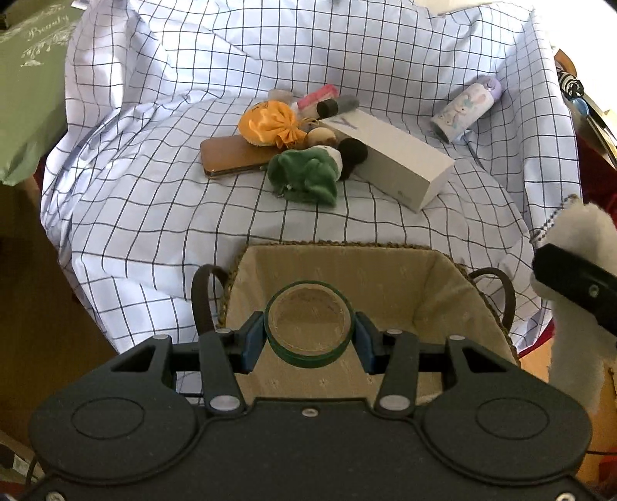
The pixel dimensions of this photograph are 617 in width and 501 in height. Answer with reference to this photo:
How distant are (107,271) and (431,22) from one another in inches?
26.90

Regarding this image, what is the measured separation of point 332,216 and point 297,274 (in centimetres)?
7.4

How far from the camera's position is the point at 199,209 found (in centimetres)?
30.0

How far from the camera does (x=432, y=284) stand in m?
0.30

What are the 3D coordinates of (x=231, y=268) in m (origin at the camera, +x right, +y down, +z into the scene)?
(-0.072, 0.015, 0.256)

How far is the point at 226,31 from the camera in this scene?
0.41 m

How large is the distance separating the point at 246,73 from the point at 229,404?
0.58 m

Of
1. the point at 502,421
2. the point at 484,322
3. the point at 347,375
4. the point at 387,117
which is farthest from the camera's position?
the point at 387,117

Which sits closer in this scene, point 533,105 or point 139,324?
point 139,324

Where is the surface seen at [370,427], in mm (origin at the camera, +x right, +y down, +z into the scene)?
(12, 37, 52)

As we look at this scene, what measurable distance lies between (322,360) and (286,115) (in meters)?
0.32

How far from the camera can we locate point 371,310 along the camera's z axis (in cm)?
31.9

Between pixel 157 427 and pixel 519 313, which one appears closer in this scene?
pixel 157 427

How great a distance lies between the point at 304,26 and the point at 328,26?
4.6 centimetres

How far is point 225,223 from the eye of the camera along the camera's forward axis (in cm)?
29.1

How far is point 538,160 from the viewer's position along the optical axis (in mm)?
325

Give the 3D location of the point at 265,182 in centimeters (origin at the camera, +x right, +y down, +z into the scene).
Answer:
(-5.6, -8.6, 34.9)

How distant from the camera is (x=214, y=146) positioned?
35.6cm

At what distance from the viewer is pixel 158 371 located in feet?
0.23

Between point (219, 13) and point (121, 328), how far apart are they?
0.56m

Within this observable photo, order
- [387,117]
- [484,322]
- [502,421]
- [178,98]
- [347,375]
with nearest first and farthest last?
[502,421] → [484,322] → [347,375] → [178,98] → [387,117]

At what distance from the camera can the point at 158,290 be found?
27.7cm
